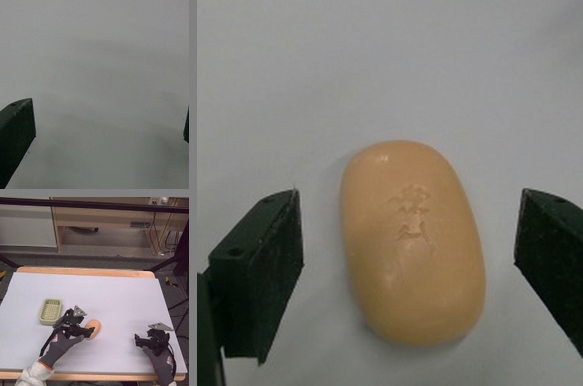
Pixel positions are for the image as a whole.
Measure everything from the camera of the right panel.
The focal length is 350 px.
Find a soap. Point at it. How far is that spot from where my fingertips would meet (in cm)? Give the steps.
Where the fingertips would meet: pixel (403, 216), depth ≈ 11.4 cm
Soap: pixel (413, 240), depth ≈ 13.9 cm
Ahead = object depth - fingertip depth = 13.9 - 11.4 = 2.5 cm
Right of the fingertips ≈ 0.6 cm
Down from the fingertips ≈ 1.1 cm
Total distance = √(ahead² + right² + down²) = √(2.5² + 0.6² + 1.1²) = 2.8 cm
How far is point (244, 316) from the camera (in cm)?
6.8
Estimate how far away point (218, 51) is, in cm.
21.1
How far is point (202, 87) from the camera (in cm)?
19.7
